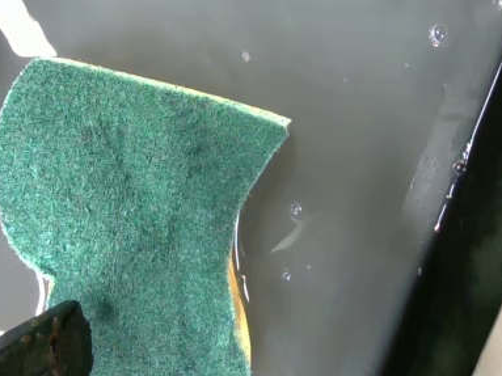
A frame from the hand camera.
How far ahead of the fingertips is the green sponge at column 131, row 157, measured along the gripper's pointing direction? about 2.5 centimetres
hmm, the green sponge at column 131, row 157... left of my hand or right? left
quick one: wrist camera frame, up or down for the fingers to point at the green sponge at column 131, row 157 up
